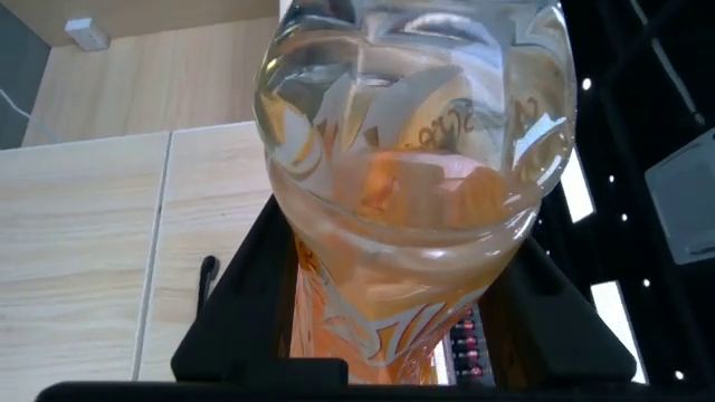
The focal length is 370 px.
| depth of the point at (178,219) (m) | 0.370 |
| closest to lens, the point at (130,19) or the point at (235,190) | point at (235,190) |
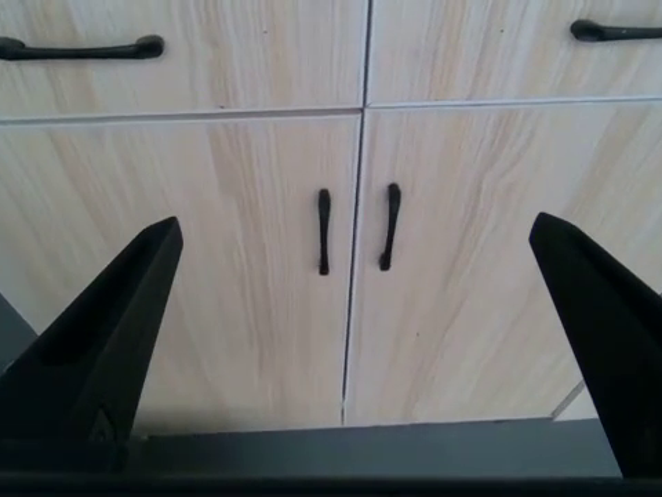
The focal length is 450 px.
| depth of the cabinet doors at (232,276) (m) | 0.546 |
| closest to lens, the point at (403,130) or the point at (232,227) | point at (403,130) |
